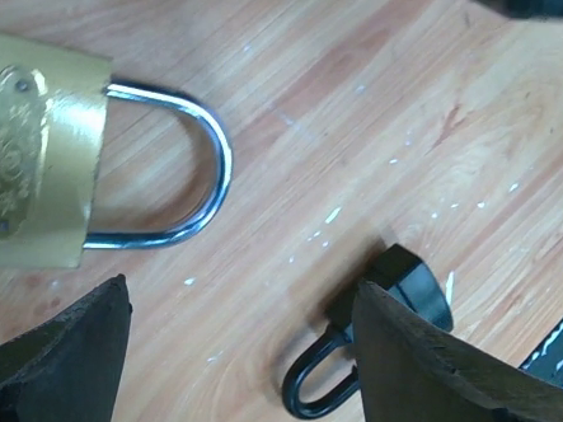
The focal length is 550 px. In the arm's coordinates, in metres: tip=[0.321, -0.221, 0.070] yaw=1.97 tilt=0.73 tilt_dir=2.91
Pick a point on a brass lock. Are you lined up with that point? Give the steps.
Brass lock: pixel (3, 164)
Where the gripper would land if it went straight down: (168, 230)
Gap right in the image ≈ -0.053 m
Gap up in the image ≈ 0.031 m
Image right, in the arm's axes = (cos(yaw), sin(yaw)) = (cos(1.97), sin(1.97)) = (-0.389, 0.921)
Image up, in the arm's axes = (-sin(yaw), cos(yaw)) = (-0.921, -0.389)
Move = gap right × image right + gap up × image up = -0.053 × (-0.389, 0.921) + 0.031 × (-0.921, -0.389) = (-0.008, -0.061) m
New position = tip + move = (0.321, -0.221) + (-0.008, -0.061) = (0.313, -0.282) m
Length of the move = √((-0.008)² + (-0.061)²) = 0.062 m
Lined up (within 0.02 m)? 0.062 ≥ 0.02, so no
